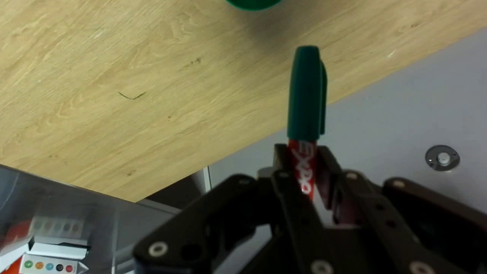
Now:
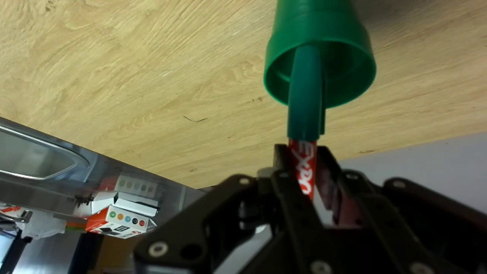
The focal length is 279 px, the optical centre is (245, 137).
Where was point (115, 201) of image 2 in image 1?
[30, 248]
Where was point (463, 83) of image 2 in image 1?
[361, 27]
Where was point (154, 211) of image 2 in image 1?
[84, 251]
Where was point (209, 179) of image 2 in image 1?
[150, 184]
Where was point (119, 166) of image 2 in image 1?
[36, 188]
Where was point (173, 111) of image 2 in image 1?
[107, 87]
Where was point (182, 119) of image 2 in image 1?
[117, 97]
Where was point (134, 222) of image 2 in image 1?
[59, 269]
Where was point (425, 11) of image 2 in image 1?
out of view
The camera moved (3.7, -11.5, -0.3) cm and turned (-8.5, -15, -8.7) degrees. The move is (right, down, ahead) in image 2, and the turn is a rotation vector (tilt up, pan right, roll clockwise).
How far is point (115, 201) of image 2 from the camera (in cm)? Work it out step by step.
Same point in image 1: (30, 248)
Lens distortion: small
With the camera's turn undone = (30, 248) rotated by (8.5, 15, 8.7) degrees = (125, 168)
Parallax in y = 168 - 201 = -33 px
Pixels from centre = 168 - 137 = 31 px
Depth = (focal length * move down - pixels from centre * move ahead) / parallax = (279 * (-11.5) - 31 * (-0.3)) / (-33) = (-3208.5 - (-9.3)) / (-33) = -3199.2 / (-33) = 96.9 cm
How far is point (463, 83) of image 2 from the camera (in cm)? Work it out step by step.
Same point in image 1: (361, 27)
Lens distortion: small
With the camera's turn undone = (361, 27) rotated by (8.5, 15, 8.7) degrees = (499, -19)
Parallax in y = -19 - 83 = -102 px
Pixels from centre = -19 - 137 = -156 px
Depth = (focal length * move down - pixels from centre * move ahead) / parallax = (279 * (-11.5) - (-156) * (-0.3)) / (-102) = (-3208.5 - 46.8) / (-102) = -3255.3 / (-102) = 31.9 cm
